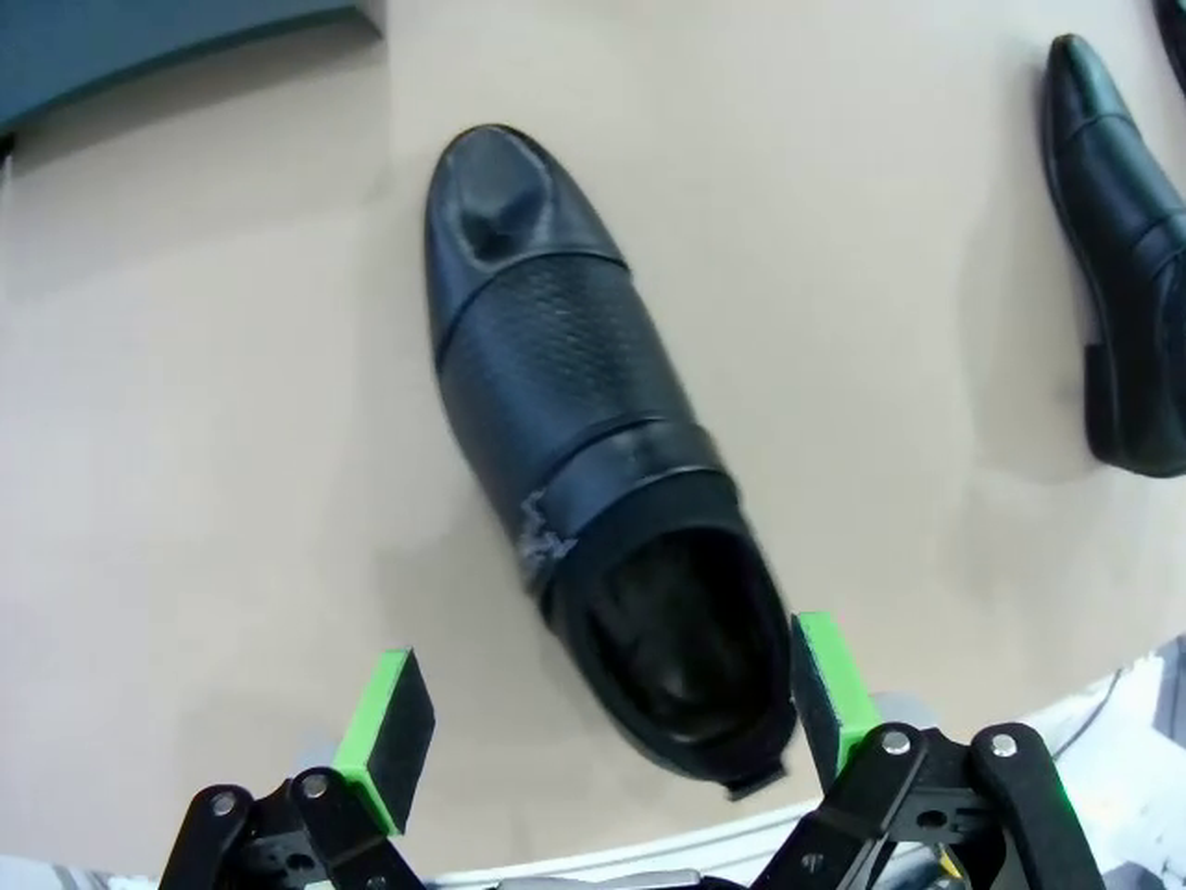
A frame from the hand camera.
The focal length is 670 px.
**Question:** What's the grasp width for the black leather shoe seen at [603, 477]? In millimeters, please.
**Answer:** 78

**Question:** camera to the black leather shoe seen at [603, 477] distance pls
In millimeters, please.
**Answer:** 214

